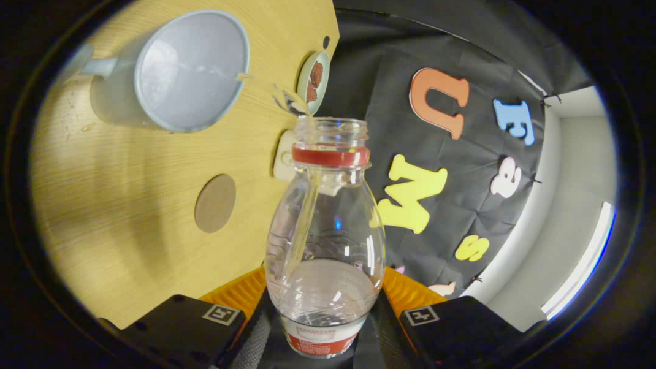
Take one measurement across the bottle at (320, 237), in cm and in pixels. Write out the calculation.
True size ≈ 5.3 cm
Edges: (268, 236), (384, 239)
Size in pixels = √((384 - 268)² + (239 - 236)²) = 116 px
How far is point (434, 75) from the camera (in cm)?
67.6
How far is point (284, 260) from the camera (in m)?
0.081
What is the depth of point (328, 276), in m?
0.077
